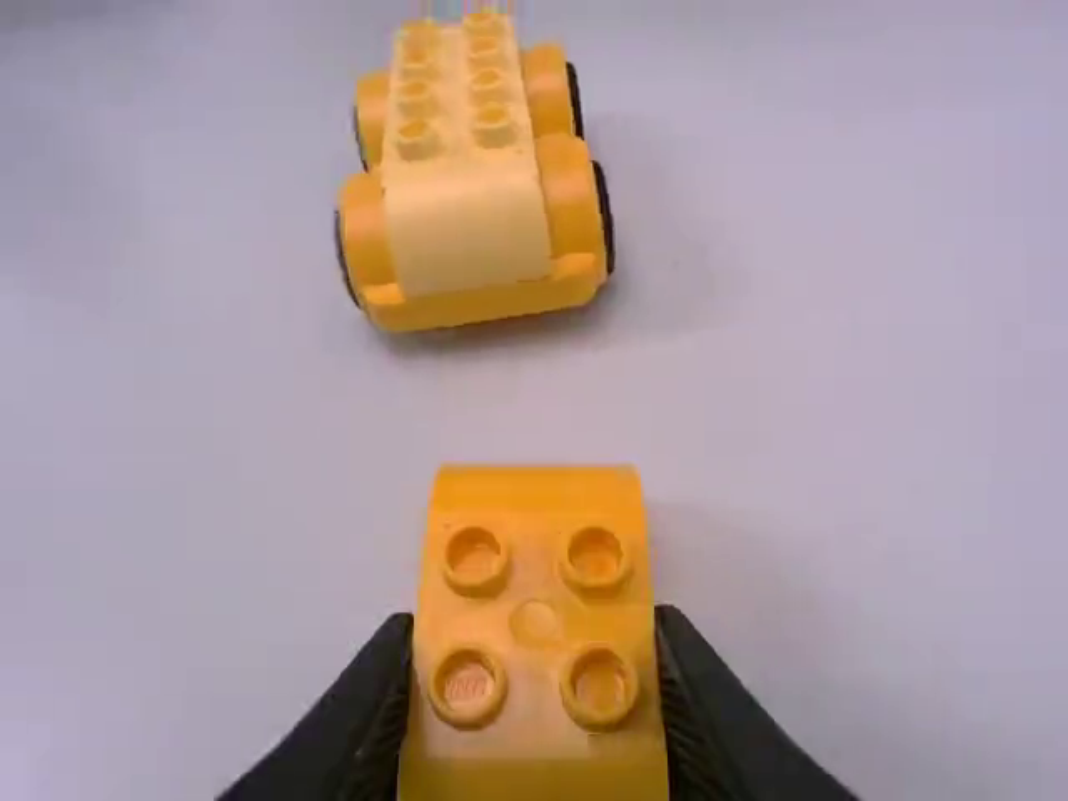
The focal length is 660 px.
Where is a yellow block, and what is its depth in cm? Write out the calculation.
Pixel: (536, 696)
Edges: (414, 634), (653, 634)
Span in pixels = 653 − 414 = 239 px
Actual span ≈ 3.1 cm
Depth = focal length × actual span ÷ span in pixels = 660 × 3.1 ÷ 239 = 8.6 cm
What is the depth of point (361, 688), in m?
0.07
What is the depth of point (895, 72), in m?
0.21
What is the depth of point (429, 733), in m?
0.08
